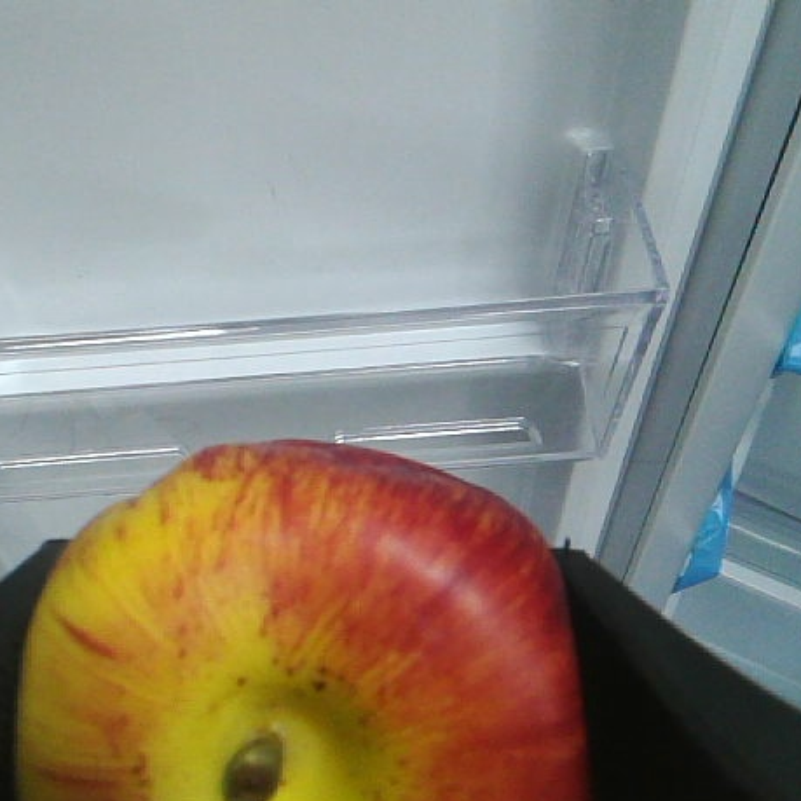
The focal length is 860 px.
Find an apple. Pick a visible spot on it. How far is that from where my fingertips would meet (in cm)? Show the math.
Where the fingertips would meet: at (322, 606), depth ≈ 12.0 cm
Apple: at (337, 592), depth ≈ 8.9 cm
Ahead = object depth − fingertip depth = 8.9 − 12.0 = -3.1 cm
Right of the fingertips ≈ 0.1 cm
Down from the fingertips ≈ -0.9 cm
Distance = √(ahead² + right² + down²) = √((-3.1)² + 0.1² + (-0.9)²) = 3.2 cm
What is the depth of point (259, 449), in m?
0.10
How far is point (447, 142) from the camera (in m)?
0.30
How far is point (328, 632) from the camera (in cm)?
8.9
